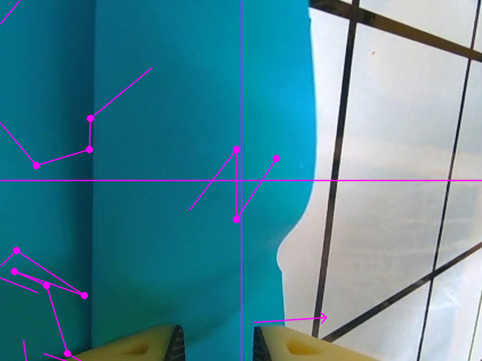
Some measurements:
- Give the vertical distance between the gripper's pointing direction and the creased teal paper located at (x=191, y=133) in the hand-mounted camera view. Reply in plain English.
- 1.7 in up in the wrist view.
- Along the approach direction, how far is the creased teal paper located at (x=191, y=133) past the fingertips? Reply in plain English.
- Something like 0.4 in.
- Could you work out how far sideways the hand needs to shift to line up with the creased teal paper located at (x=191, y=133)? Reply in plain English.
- Close to 0.2 in to the left.
